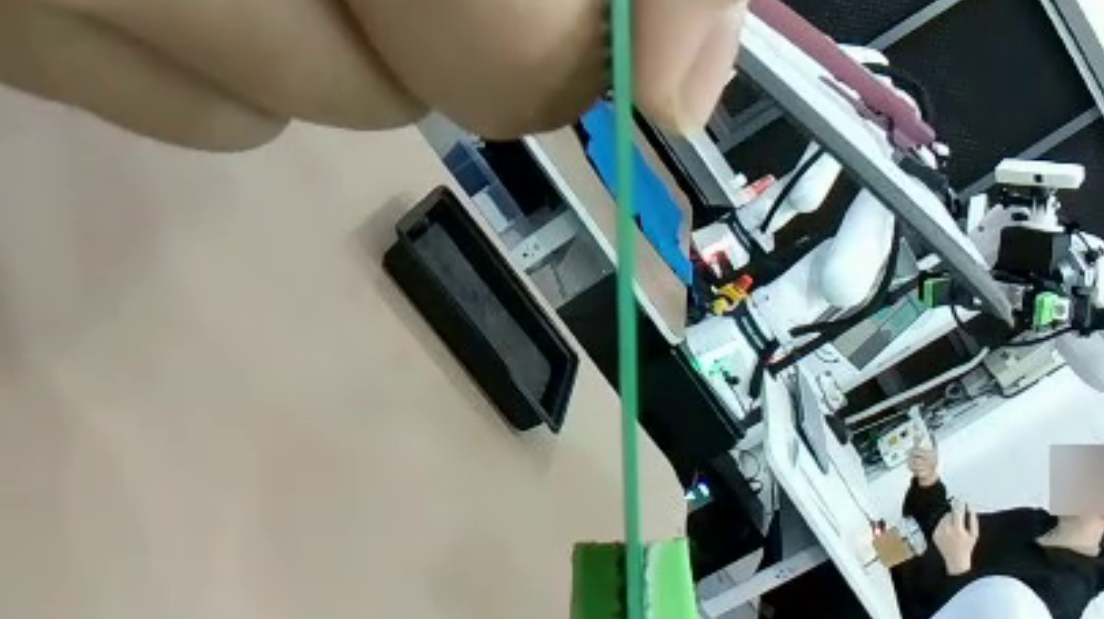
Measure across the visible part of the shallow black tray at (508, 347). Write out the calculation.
Actual size ≈ 19.1 cm
Edge pixels: (406, 215), (566, 412)
Size in the image = sqrt((566 - 406)^2 + (412 - 215)^2) = 254 px
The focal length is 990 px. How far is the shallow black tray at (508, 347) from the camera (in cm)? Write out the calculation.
Depth = focal length * actual size / size in the image = 990 * 19.1 / 254 = 74.4 cm
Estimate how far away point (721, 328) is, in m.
1.98
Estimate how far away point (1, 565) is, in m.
0.28
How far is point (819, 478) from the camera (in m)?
2.22
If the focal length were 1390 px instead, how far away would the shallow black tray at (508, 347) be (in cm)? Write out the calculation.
Depth = focal length * actual size / size in the image = 1390 * 19.1 / 254 = 104.5 cm
